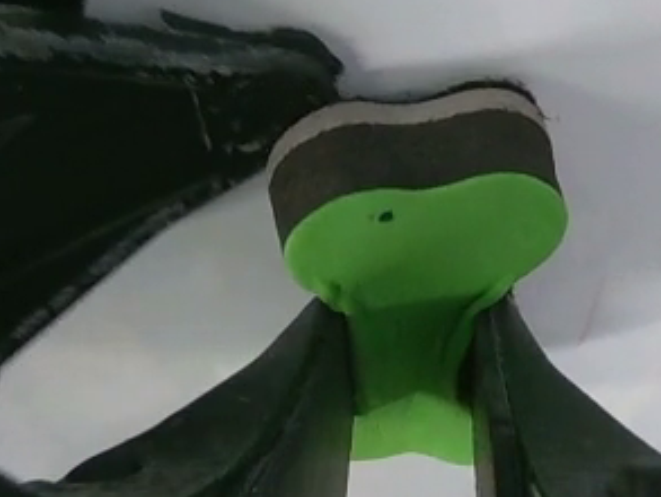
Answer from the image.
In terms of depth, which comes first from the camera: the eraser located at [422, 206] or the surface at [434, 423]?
the eraser located at [422, 206]
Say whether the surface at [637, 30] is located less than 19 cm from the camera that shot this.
yes
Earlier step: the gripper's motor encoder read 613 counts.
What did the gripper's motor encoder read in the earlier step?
It read 613 counts.
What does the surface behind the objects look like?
It is a plain, smooth, whitish surface.
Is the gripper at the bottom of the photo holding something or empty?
The gripper is holding something between its fingers.
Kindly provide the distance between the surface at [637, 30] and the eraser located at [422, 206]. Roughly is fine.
4 cm
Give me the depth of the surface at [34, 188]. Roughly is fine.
11 cm
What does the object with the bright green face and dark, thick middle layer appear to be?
It looks like a whiteboard eraser.
